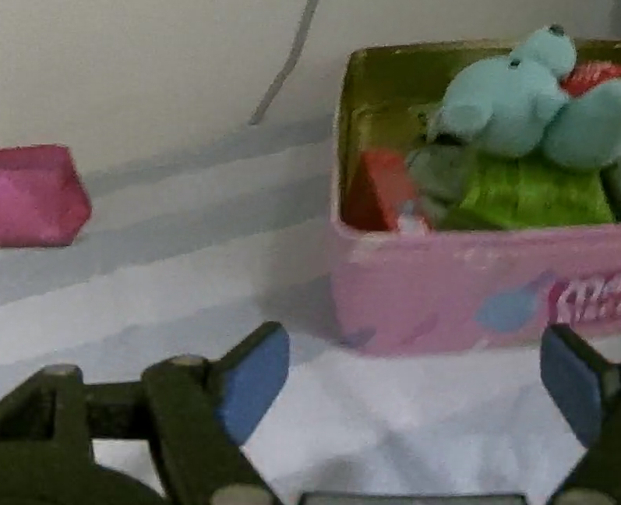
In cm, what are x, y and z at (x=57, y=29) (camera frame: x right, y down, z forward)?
(-21.5, -17.5, 42.1)

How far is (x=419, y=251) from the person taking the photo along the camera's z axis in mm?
233

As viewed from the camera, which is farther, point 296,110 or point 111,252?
point 296,110

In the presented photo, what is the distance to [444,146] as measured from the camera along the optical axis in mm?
351

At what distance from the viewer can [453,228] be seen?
285 millimetres

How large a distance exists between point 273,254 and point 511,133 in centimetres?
15.8

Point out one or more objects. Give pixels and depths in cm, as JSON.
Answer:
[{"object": "red packet", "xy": [384, 185], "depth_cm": 27.8}, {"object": "small pink faceted box", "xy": [26, 197], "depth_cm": 37.5}, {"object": "teal plush toy", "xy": [532, 100], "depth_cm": 26.2}, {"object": "pink tin box", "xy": [591, 279], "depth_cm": 23.4}]

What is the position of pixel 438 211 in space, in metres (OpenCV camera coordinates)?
(0.066, -0.021, 0.293)

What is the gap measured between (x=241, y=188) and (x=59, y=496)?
0.367m

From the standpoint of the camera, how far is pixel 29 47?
42.1 cm

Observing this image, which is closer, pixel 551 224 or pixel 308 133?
pixel 551 224

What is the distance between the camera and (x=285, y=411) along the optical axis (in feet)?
0.833

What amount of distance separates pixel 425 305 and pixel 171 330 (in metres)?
0.139

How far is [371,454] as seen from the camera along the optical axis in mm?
229

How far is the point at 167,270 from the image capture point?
1.147 ft

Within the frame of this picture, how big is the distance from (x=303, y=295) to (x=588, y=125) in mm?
174

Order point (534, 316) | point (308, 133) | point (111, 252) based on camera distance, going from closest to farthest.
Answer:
point (534, 316) < point (111, 252) < point (308, 133)

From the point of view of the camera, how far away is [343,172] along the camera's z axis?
0.303m
